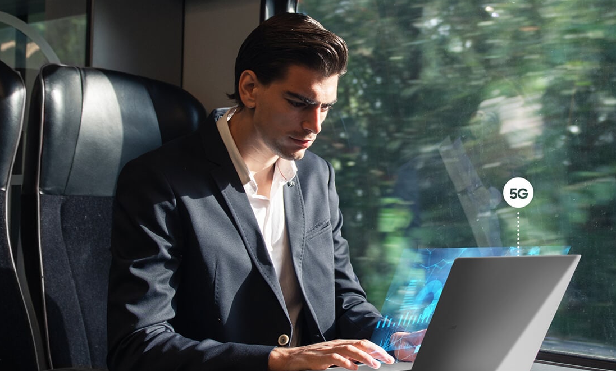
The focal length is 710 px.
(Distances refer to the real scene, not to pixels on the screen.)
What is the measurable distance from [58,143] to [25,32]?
0.65m

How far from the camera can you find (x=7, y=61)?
2.10 metres

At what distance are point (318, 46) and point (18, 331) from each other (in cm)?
91

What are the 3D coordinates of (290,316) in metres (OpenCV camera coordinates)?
(-0.04, 0.32, 1.70)

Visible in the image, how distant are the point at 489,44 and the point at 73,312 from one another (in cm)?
125

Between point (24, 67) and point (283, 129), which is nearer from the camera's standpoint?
point (283, 129)

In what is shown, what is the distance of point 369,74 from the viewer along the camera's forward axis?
2.15m

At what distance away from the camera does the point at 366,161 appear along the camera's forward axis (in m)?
2.13

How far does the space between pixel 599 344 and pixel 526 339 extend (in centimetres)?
72

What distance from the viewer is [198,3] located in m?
2.51

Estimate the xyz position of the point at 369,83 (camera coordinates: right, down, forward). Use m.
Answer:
(0.19, -0.31, 2.14)

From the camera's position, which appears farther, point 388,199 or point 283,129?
point 388,199

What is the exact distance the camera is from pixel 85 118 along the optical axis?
171 centimetres

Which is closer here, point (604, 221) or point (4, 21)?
point (604, 221)

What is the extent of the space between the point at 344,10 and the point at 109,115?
33.4 inches

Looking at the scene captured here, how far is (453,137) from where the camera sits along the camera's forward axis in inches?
75.8

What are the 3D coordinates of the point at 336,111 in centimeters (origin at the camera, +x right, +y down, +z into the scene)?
(9, -23, 222)

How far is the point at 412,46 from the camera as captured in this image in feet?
6.72

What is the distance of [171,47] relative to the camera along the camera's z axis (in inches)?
99.1

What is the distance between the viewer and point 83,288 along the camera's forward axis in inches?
66.6

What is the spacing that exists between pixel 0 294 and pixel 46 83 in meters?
0.48
